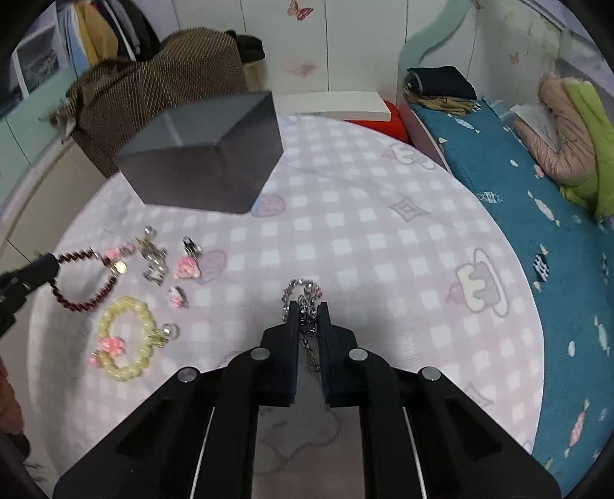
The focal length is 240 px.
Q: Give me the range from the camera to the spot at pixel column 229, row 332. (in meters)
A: about 0.133 m
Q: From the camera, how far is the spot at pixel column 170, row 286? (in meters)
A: about 0.155 m
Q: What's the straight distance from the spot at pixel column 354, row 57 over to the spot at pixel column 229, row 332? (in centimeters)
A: about 130.0 cm
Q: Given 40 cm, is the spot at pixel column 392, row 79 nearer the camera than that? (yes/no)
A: no
